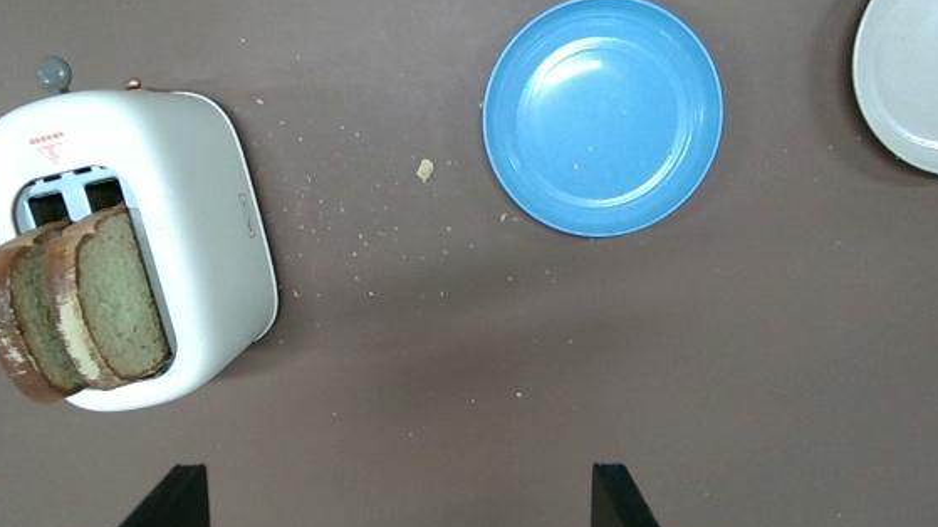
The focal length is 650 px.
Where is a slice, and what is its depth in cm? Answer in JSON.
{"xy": [104, 307], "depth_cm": 39.6}
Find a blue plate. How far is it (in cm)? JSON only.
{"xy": [603, 91], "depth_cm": 55.0}
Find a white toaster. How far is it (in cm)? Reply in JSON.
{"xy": [78, 153], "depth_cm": 42.6}
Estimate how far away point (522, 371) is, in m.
0.60
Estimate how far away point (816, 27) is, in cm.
54.3
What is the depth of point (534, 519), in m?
0.63
